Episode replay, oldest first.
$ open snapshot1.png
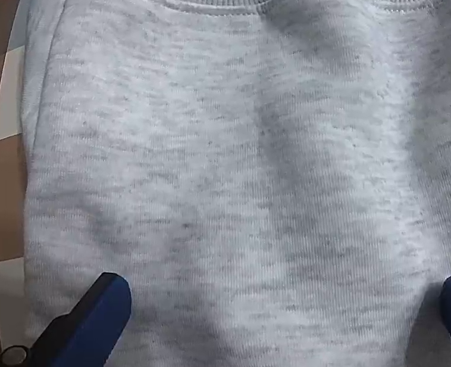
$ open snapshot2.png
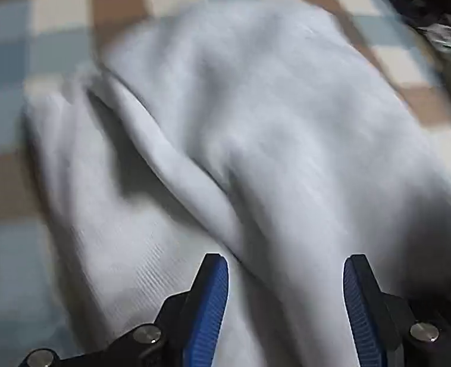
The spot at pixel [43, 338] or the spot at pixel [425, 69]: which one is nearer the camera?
spot at pixel [43, 338]

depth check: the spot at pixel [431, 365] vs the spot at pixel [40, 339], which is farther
spot at pixel [40, 339]

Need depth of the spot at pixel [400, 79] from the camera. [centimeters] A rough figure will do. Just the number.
42

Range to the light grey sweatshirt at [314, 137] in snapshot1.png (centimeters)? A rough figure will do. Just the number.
12

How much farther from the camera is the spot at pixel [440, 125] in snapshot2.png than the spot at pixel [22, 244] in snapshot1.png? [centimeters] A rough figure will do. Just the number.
25

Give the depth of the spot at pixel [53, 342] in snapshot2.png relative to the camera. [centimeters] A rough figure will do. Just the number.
25

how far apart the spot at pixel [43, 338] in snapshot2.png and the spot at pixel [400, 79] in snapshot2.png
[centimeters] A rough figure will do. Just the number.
48

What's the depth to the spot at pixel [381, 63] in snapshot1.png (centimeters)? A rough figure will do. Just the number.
13

